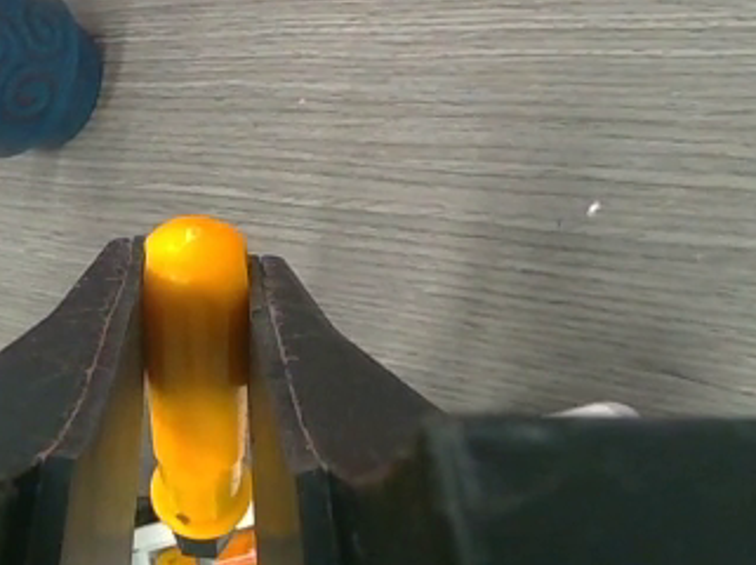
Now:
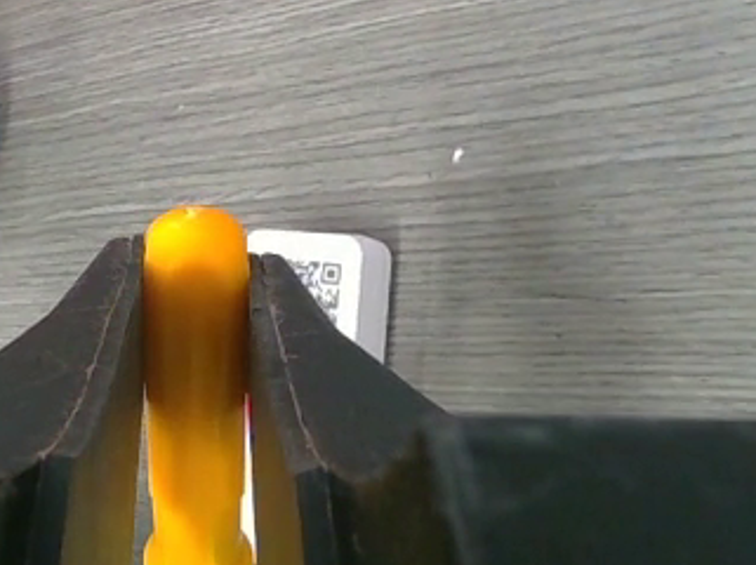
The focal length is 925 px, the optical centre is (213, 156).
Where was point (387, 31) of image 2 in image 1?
[538, 65]
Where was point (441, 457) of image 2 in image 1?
on the gripper
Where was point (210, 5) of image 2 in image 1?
[350, 2]
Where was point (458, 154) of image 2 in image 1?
[594, 207]
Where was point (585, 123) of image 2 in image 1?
[740, 203]
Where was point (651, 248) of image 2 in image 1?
out of view
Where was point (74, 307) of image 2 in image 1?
on the gripper
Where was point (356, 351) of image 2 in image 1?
on the gripper
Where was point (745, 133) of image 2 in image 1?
out of view
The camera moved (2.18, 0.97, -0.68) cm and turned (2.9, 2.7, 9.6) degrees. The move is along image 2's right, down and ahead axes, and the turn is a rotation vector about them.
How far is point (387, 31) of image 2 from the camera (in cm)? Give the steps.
In image 1: (538, 65)
Lens distortion: small
Without the rotation = (538, 65) rotated by (-2.9, -2.7, -9.6) degrees = (473, 65)
Disparity in x = 473 - 387 = 86 px
Pixels from centre = 473 - 213 = 260 px
Depth = (focal length · move right - pixels from centre · move ahead) / disparity = (925 · 2.18 - 260 · (-0.68)) / 86 = (2016.5 - (-176.8)) / 86 = 2193.3 / 86 = 25.5 cm
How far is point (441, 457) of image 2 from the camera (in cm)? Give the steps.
In image 1: it moves with the camera, so can't triangulate
Depth by eye ≈ 3.5 cm
